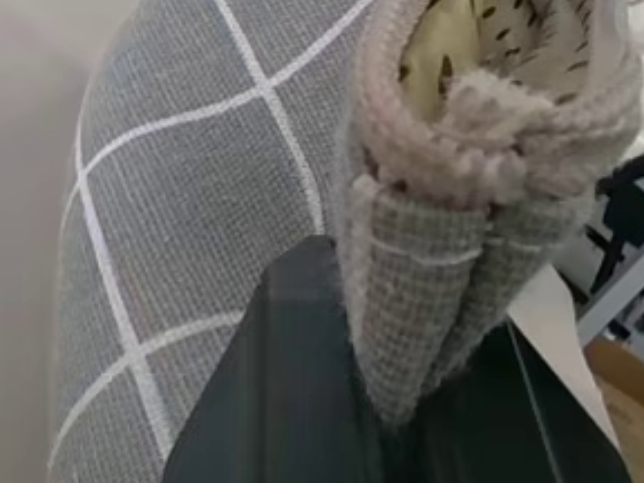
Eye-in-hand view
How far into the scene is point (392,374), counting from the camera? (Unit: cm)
6.4 cm
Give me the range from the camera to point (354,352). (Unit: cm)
6.6 cm
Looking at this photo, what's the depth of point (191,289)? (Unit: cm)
11.3 cm
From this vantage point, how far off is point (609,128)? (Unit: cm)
6.1 cm
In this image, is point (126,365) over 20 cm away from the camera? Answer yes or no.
no
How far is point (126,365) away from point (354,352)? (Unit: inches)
2.0 in
